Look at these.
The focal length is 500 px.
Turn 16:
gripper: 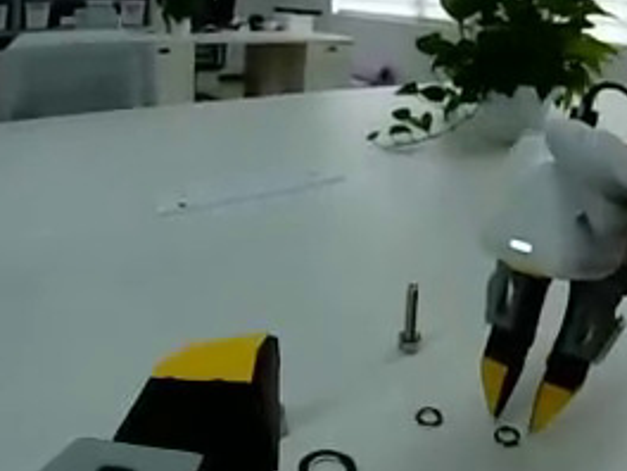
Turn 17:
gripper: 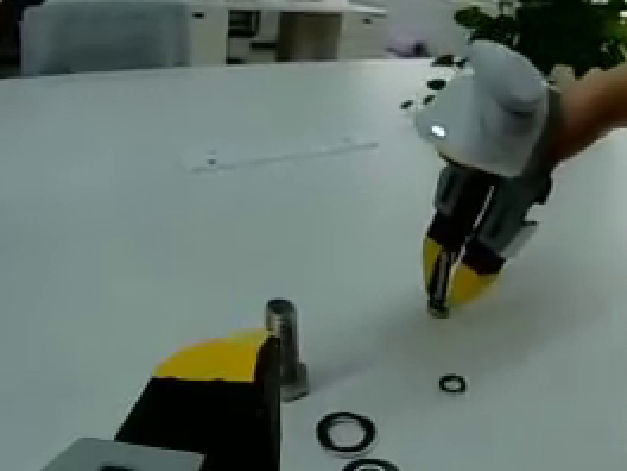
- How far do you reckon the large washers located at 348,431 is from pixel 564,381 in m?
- roughly 0.159 metres
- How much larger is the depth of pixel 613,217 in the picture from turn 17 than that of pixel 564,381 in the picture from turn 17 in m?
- Looks like 0.240 metres.
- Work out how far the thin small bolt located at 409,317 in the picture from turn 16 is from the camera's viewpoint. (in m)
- Roughly 0.396 metres from the viewpoint.
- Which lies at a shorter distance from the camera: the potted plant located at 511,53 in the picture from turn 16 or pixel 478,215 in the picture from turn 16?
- Pixel 478,215 in the picture from turn 16, it seems.
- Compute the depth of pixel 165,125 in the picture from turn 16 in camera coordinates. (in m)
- I'd say 1.029 metres.
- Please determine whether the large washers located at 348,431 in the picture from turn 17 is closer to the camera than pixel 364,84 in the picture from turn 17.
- yep
